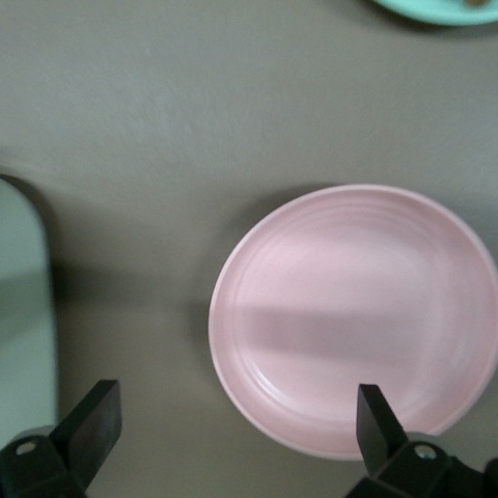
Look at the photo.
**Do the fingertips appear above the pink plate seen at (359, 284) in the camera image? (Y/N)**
N.

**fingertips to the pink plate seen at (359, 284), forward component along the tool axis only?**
12.7 cm.

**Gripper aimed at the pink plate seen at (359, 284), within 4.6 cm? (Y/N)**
N.

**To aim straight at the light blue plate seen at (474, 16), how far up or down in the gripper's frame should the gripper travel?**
Up: 19.6 cm.

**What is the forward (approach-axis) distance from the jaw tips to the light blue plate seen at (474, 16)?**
9.0 cm.

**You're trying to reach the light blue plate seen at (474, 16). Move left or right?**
Right.

